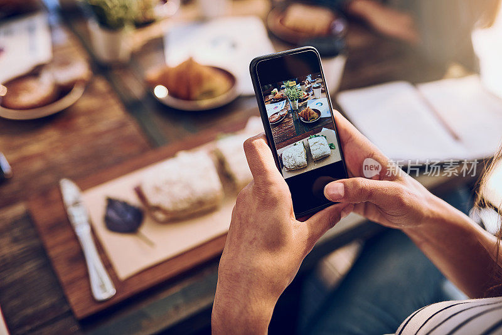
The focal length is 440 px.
Question: Report the depth value at the spot at pixel <302, 246>. [cm] Roughly is fine.
Answer: About 38 cm

Question: How much farther away does the spot at pixel <201, 143> sit than the black smartphone at <299, 124>? [cm] Roughly is fine.
Answer: About 18 cm

Question: Guess how far the phone case at <265, 116> is from the lens. [cm] Roughly is fine.
Answer: About 38 cm

Question: Okay, the spot at pixel <238, 157> versus the spot at pixel <248, 264>: which one's closer to the camera?
Answer: The spot at pixel <248, 264>

Question: Give me the direct distance from the spot at pixel <201, 143> to the phone case at <265, 116>. [cm] Roughly is fine.
Answer: About 20 cm

Question: What is the true 3D distance from the spot at pixel <238, 157> to the black smartphone at <299, 124>? [cm] Roughly is fine.
Answer: About 14 cm

